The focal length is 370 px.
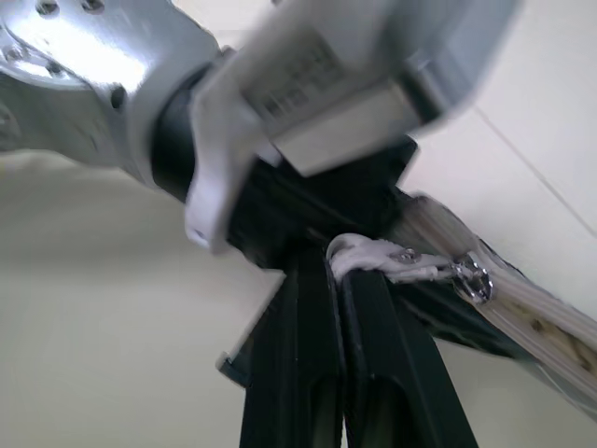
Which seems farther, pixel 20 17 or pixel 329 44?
pixel 20 17

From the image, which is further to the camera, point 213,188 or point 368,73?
point 213,188

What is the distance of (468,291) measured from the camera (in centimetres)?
8.4

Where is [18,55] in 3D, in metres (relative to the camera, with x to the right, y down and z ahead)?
(-0.078, -0.048, 0.103)

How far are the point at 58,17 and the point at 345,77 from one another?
8.9 cm

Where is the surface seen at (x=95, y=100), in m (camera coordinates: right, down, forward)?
(-0.057, -0.036, 0.105)

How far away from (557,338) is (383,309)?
0.04m

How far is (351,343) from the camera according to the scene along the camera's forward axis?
6.3 cm

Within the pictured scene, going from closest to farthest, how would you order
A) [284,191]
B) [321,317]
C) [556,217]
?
[321,317] → [284,191] → [556,217]

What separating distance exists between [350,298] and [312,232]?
0.03 meters

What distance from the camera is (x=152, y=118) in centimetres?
10.8

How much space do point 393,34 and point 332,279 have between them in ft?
0.16

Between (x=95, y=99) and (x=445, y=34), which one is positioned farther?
(x=95, y=99)

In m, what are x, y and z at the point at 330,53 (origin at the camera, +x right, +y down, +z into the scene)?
(0.007, -0.032, 0.068)

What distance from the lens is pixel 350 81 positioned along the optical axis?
69mm

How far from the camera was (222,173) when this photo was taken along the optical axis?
94mm

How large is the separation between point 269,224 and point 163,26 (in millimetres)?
67

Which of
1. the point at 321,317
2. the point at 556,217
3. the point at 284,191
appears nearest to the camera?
the point at 321,317

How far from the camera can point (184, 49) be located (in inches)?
4.24

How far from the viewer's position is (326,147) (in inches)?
2.99

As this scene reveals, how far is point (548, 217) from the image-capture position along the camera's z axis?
0.24 meters

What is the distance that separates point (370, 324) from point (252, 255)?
0.188 feet

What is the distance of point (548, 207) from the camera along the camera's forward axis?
24.4cm
